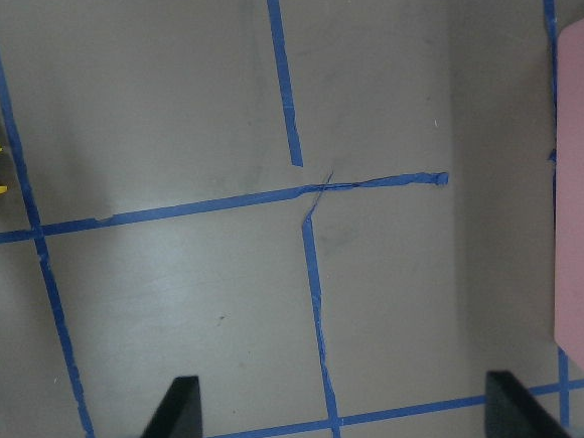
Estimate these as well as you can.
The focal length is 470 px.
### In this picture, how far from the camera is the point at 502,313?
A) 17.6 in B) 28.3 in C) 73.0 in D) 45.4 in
A

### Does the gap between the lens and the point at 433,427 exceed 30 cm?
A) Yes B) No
A

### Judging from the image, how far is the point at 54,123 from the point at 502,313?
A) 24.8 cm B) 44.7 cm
B

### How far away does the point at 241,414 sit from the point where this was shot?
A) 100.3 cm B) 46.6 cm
B

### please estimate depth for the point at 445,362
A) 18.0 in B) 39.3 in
A

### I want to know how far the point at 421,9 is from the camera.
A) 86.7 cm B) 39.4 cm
B

